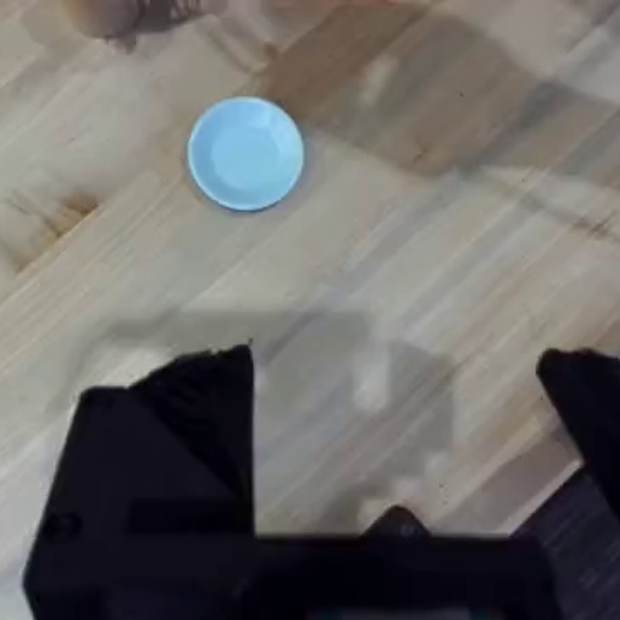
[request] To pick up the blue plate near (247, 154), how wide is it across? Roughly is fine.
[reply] 8 centimetres, roughly.
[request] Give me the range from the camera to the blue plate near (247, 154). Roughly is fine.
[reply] About 43 centimetres.
